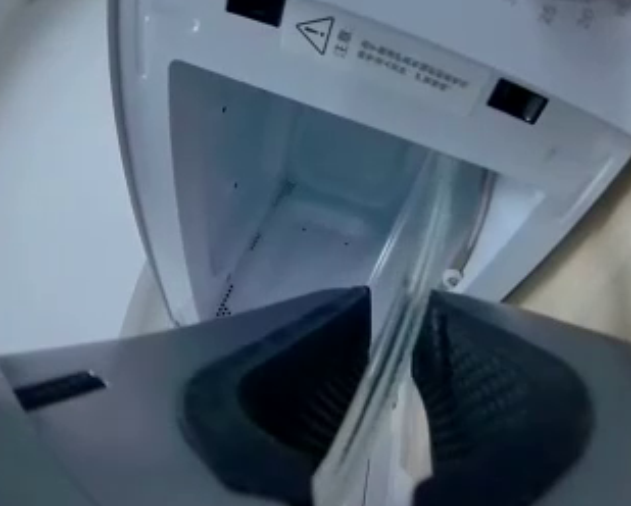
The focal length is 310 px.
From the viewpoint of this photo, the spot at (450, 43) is eighty millimetres away.
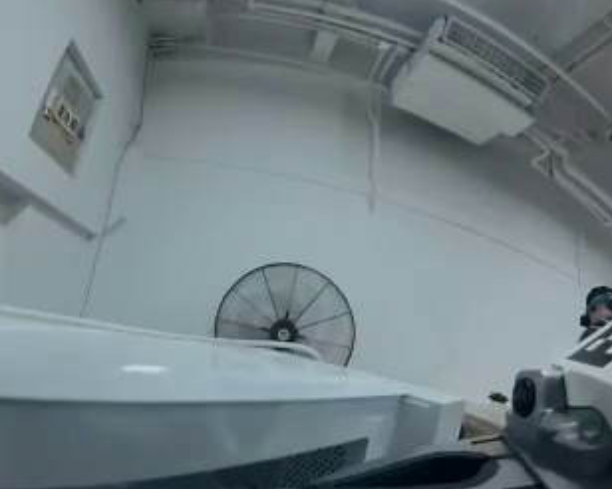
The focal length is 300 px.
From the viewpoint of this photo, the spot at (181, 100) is two thousand one hundred seventeen millimetres away.
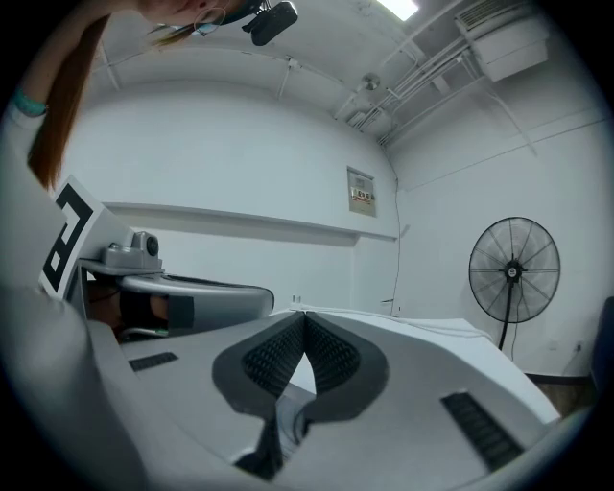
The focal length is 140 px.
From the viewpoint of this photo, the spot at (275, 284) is one thousand one hundred seventy-eight millimetres away.
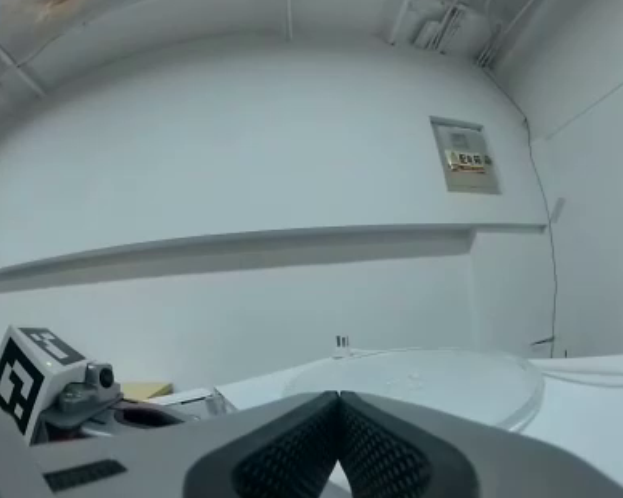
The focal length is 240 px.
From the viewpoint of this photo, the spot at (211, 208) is one thousand one hundred ninety-six millimetres away.
